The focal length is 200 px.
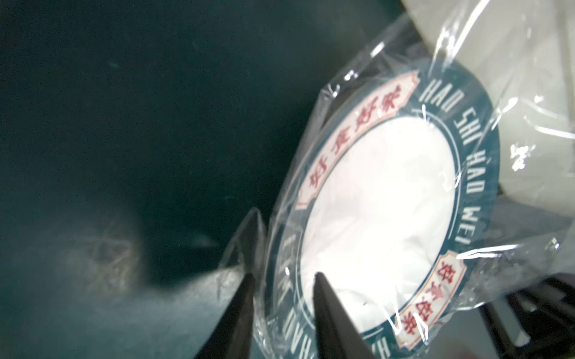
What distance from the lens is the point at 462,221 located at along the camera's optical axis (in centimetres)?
15.3

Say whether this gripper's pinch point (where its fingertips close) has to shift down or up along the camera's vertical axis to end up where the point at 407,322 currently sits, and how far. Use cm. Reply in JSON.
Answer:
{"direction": "down", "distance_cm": 6.0}

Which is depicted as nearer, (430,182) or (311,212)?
(311,212)

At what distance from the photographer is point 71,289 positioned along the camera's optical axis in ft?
0.251

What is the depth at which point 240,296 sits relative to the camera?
7.8cm

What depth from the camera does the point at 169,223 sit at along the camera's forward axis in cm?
8.6

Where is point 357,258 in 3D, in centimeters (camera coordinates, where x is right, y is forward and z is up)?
(4.5, 12.6, -4.9)

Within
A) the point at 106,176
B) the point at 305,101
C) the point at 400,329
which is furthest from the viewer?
the point at 400,329

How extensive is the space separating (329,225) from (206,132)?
78mm

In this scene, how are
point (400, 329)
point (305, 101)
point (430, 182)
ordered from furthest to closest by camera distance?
1. point (400, 329)
2. point (430, 182)
3. point (305, 101)

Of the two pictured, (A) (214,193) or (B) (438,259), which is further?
(B) (438,259)

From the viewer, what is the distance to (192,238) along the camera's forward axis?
0.091 metres

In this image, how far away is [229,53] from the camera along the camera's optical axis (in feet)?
0.269

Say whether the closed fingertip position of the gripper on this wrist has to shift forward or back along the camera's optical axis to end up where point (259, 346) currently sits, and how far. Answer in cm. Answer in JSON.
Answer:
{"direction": "forward", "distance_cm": 2.3}

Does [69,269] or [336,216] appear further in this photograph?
[336,216]

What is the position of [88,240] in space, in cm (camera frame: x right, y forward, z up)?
(-7.4, 7.6, -2.3)

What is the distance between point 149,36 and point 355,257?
0.466 ft

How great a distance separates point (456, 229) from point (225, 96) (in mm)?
186

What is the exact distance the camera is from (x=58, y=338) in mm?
78

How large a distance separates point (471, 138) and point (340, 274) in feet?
0.377

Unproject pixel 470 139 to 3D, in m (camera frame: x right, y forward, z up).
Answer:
(0.117, 0.127, 0.021)

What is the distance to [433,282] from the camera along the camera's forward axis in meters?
0.164

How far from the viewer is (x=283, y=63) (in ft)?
0.300

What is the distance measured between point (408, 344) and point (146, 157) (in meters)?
0.215

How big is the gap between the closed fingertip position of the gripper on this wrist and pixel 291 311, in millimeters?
26

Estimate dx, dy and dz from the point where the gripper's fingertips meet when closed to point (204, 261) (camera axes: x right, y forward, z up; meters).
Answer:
(-0.039, 0.000, 0.012)

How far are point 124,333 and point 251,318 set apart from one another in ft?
0.186
